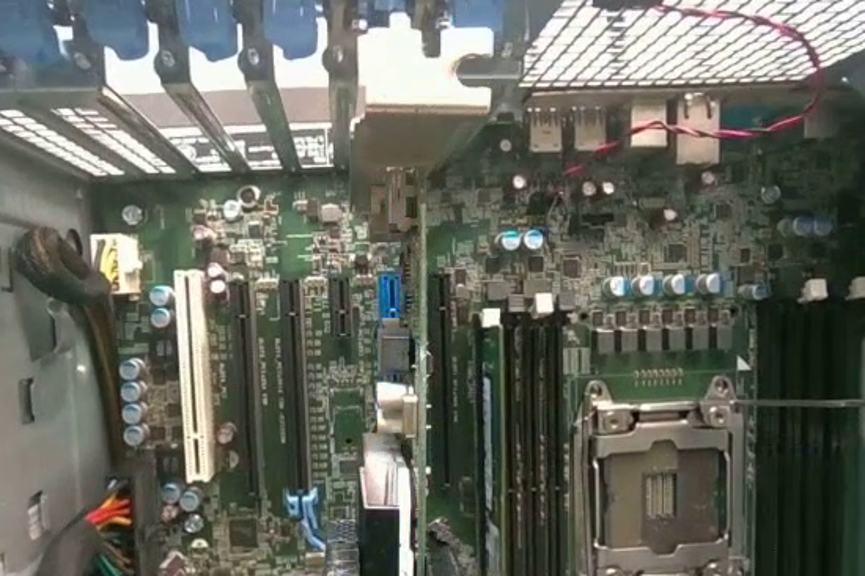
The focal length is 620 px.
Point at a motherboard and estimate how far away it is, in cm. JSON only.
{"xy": [607, 336], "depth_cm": 25.9}
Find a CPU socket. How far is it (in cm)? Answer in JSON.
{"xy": [656, 465], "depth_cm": 26.7}
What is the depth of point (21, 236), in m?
0.201
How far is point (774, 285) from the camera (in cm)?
26.2
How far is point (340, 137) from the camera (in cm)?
21.1
